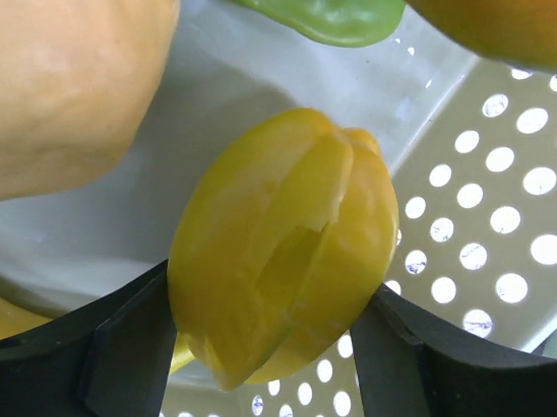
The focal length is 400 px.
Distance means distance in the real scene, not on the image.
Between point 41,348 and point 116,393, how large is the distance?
0.027 meters

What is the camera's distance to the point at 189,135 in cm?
13.2

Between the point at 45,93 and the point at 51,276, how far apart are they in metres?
0.102

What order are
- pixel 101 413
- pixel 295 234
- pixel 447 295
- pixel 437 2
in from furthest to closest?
pixel 447 295 → pixel 295 234 → pixel 101 413 → pixel 437 2

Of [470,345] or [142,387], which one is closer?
[470,345]

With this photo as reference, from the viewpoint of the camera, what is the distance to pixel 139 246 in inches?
5.75

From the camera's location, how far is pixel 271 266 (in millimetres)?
105

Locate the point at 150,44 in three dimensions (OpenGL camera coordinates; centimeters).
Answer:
(-2.3, 3.0, -7.3)

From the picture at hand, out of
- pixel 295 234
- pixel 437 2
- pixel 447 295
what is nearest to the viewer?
pixel 437 2

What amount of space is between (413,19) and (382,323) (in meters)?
0.102

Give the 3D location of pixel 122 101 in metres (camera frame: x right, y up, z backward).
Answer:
(-0.028, 0.019, -0.071)

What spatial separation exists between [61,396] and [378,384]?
2.81 inches

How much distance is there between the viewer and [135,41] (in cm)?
6.8

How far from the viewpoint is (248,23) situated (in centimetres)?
11.9

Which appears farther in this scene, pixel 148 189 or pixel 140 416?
pixel 148 189

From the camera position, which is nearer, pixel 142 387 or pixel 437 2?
pixel 437 2

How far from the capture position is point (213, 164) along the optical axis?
117mm

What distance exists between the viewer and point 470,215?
0.132 metres

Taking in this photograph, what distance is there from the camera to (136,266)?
150 millimetres

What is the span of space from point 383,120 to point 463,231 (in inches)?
2.03

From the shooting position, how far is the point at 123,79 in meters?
0.069

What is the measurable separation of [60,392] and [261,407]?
12.7 centimetres

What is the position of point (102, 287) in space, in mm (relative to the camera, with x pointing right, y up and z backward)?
(-67, -30, -149)
